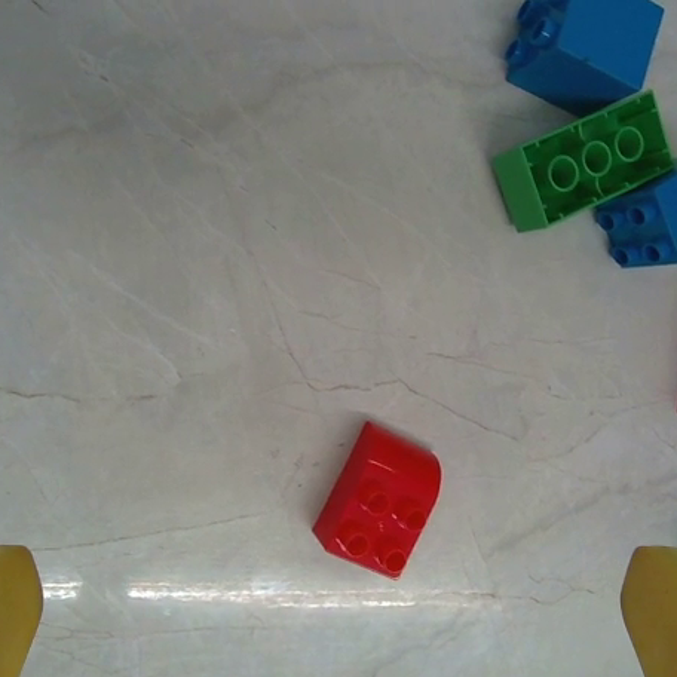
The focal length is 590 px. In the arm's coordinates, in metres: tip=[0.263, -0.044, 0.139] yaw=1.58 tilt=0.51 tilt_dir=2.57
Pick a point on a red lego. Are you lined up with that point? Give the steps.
Red lego: pixel (383, 498)
Going straight down, the gripper lands at: (229, 444)
Error right in the image ≈ 0.051 m
Error up in the image ≈ -0.019 m
Image right, in the arm's axes = (cos(yaw), sin(yaw)) = (cos(1.58), sin(1.58)) = (-0.009, 1.000)
Image up, in the arm's axes = (-sin(yaw), cos(yaw)) = (-1.000, -0.009)
Move = error right × image right + error up × image up = 0.051 × (-0.009, 1.000) + (-0.019) × (-1.000, -0.009) = (0.019, 0.051) m
Target = tip + move = (0.263, -0.044) + (0.019, 0.051) = (0.282, 0.007) m
Distance to move = √(0.019² + 0.051²) = 0.054 m
Lined up (within 0.02 m)? 0.054 ≥ 0.02, so no
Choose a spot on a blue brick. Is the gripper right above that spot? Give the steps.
Blue brick: pixel (581, 52)
Going straight down, the gripper lands at: (229, 444)
Error right in the image ≈ 0.118 m
Error up in the image ≈ 0.137 m
Image right, in the arm's axes = (cos(yaw), sin(yaw)) = (cos(1.58), sin(1.58)) = (-0.009, 1.000)
Image up, in the arm's axes = (-sin(yaw), cos(yaw)) = (-1.000, -0.009)
Move = error right × image right + error up × image up = 0.118 × (-0.009, 1.000) + 0.137 × (-1.000, -0.009) = (-0.138, 0.117) m
Target = tip + move = (0.263, -0.044) + (-0.138, 0.117) = (0.125, 0.073) m
Distance to move = √((-0.138)² + 0.117²) = 0.181 m
Lined up (within 0.02 m)? 0.181 ≥ 0.02, so no
